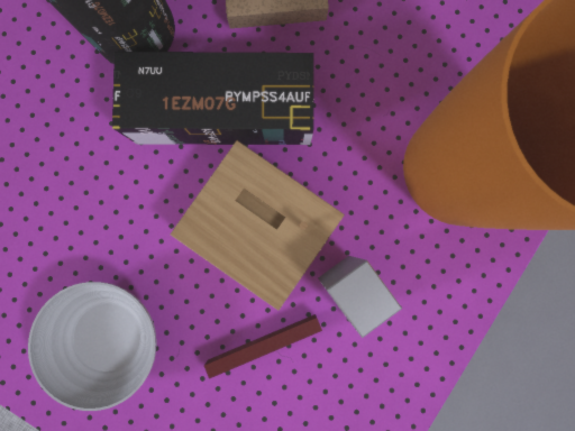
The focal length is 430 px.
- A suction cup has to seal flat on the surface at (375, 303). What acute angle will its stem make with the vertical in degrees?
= 0
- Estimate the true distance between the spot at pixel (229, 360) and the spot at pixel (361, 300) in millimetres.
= 120
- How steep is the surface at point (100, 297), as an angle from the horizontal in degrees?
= 41
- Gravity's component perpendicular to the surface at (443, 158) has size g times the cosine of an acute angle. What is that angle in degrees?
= 88
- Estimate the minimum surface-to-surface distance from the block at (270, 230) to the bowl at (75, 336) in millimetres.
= 51
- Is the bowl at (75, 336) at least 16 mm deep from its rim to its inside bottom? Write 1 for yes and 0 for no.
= 1
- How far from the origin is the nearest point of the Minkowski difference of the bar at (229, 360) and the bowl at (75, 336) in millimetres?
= 36
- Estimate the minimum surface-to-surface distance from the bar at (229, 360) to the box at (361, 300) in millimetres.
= 18
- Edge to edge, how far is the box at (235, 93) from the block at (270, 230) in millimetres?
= 4
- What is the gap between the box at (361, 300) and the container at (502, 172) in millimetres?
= 63
